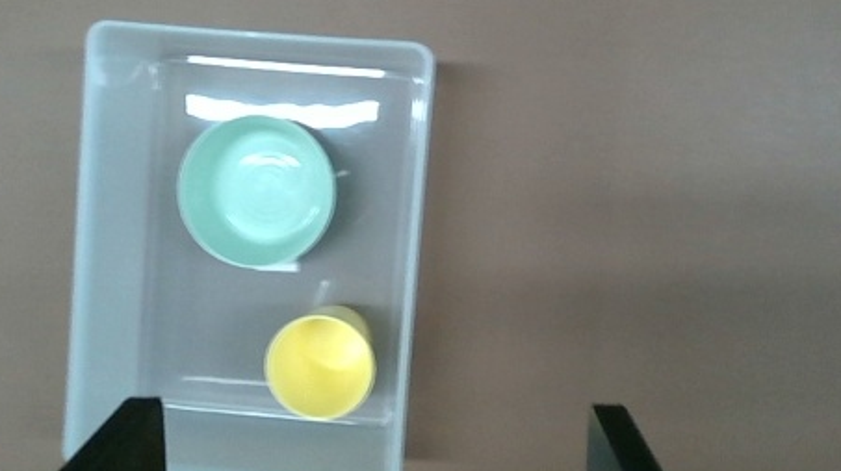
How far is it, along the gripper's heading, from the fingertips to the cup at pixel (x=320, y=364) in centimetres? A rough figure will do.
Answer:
38
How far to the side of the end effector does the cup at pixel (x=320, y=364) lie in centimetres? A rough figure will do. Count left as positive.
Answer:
7
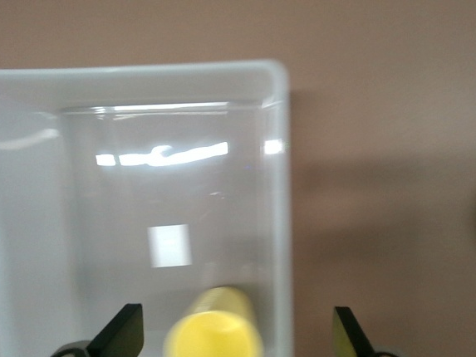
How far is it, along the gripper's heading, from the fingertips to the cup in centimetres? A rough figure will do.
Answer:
16
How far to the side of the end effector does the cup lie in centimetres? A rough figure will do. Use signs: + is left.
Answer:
4
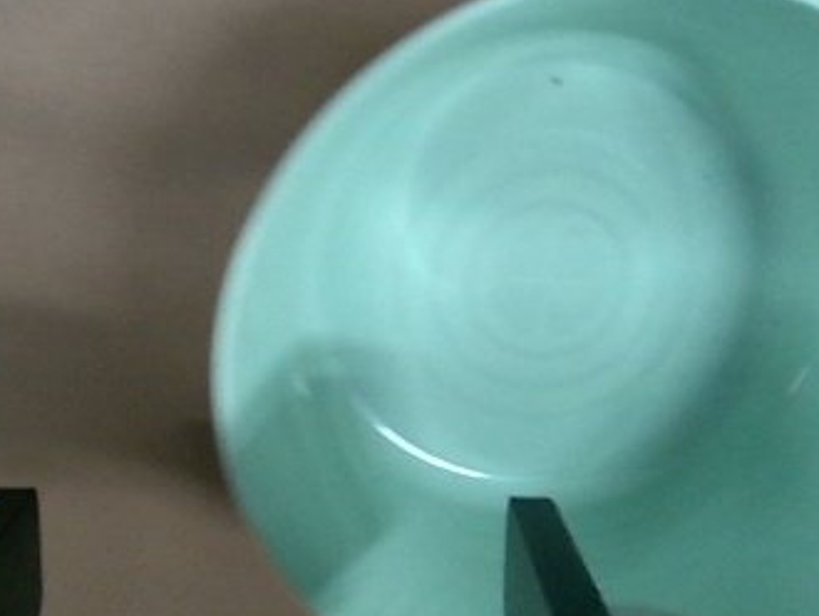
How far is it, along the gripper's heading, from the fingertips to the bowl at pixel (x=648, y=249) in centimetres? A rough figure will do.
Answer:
2
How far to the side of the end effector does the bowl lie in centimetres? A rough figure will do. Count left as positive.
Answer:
-7
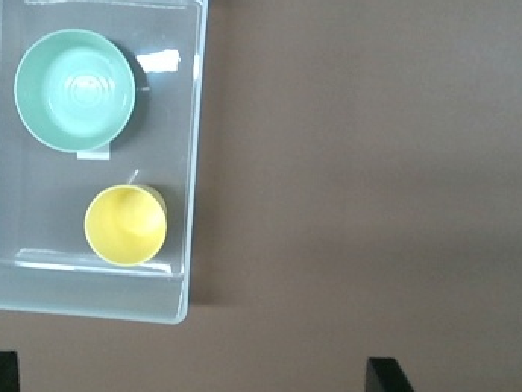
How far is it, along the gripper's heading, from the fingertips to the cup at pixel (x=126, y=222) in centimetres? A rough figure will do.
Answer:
42
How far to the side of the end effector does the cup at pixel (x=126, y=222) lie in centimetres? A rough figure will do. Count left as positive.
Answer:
9
